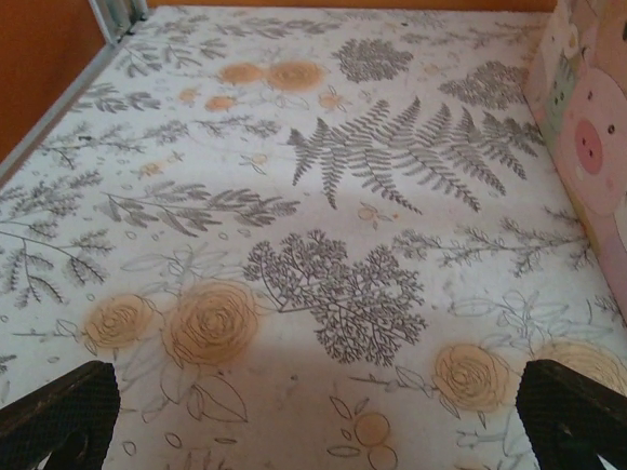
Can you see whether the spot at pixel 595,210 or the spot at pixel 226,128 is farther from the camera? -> the spot at pixel 226,128
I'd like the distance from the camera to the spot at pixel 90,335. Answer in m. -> approximately 0.177 m
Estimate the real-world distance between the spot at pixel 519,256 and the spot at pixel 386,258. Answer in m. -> approximately 0.061 m
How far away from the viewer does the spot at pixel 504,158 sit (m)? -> approximately 0.236 m
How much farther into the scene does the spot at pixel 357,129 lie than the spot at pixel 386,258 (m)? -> approximately 0.062 m
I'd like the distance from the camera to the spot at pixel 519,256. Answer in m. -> approximately 0.193 m
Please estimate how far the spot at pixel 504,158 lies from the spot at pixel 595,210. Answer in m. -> approximately 0.061 m
